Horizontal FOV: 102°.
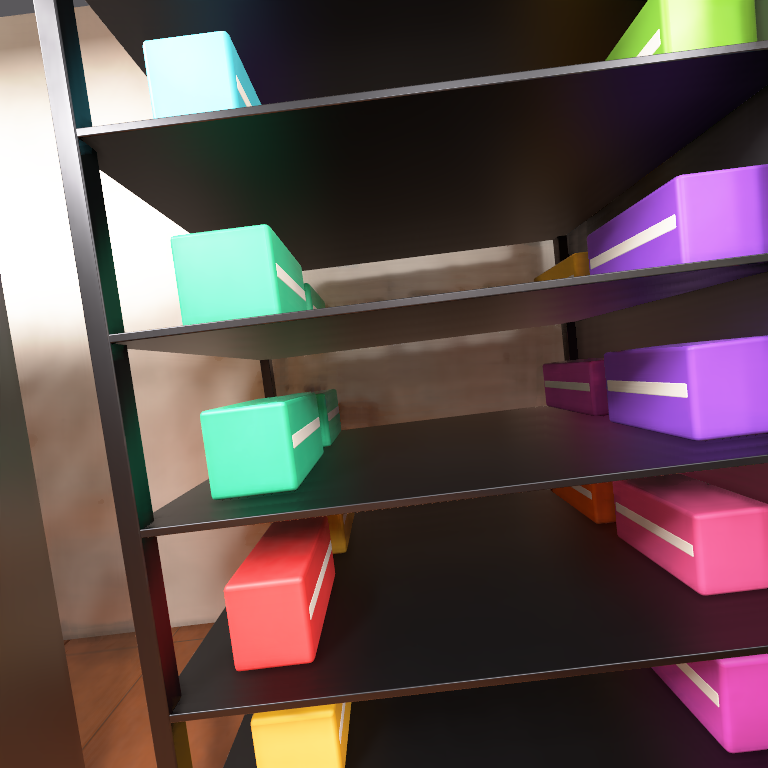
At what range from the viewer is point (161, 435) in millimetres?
1630

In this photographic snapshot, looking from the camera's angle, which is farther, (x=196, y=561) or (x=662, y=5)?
(x=196, y=561)

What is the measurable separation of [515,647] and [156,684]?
77.5 cm

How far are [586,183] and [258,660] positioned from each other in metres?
1.620

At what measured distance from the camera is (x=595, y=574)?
0.904 meters

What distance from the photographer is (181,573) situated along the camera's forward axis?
1.662 meters

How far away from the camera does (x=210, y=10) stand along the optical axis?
757mm

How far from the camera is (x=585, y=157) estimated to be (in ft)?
2.841

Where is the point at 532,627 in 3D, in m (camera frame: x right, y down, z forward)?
(0.360, 0.591, 0.755)

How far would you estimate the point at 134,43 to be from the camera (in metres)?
0.807

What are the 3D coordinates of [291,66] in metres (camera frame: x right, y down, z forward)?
(-0.272, -0.933, 0.915)

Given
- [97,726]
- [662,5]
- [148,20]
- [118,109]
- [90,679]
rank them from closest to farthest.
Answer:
[662,5]
[148,20]
[97,726]
[90,679]
[118,109]

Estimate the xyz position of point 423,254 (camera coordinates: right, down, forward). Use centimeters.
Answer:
(18.6, -60.9, 146.4)

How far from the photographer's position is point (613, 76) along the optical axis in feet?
2.013

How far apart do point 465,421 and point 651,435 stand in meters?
0.632

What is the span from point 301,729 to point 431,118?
1467 millimetres

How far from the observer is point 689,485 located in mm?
917

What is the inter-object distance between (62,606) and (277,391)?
5.397 ft

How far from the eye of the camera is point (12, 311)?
160.4cm

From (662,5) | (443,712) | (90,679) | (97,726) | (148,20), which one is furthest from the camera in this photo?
(90,679)

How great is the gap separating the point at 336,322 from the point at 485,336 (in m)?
1.111

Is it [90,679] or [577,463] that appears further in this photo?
[90,679]
